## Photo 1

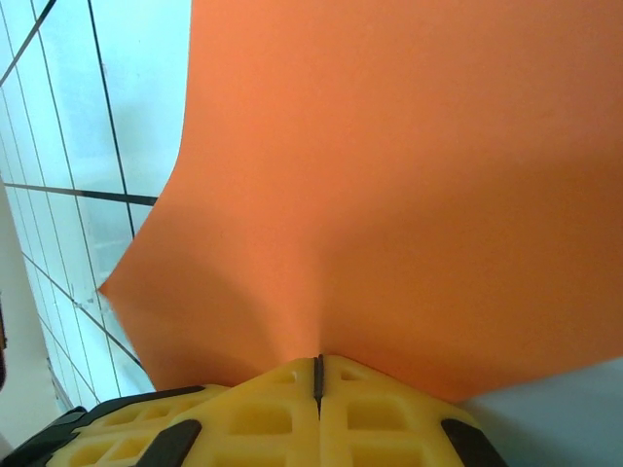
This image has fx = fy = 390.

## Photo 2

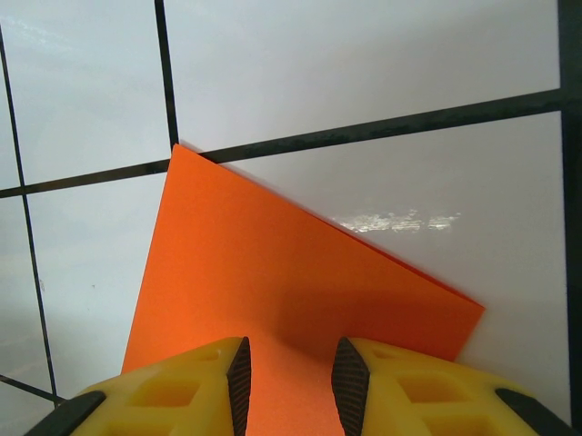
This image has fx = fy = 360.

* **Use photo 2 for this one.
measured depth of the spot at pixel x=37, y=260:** 164 millimetres
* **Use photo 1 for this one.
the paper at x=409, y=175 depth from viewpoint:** 66 millimetres
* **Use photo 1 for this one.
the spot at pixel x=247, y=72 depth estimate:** 95 millimetres
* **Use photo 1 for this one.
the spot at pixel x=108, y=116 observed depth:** 174 millimetres
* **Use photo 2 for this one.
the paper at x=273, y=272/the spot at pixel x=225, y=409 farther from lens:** The paper at x=273, y=272
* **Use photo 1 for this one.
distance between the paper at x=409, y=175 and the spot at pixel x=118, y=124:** 148 millimetres
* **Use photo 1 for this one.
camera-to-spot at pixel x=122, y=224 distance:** 194 millimetres
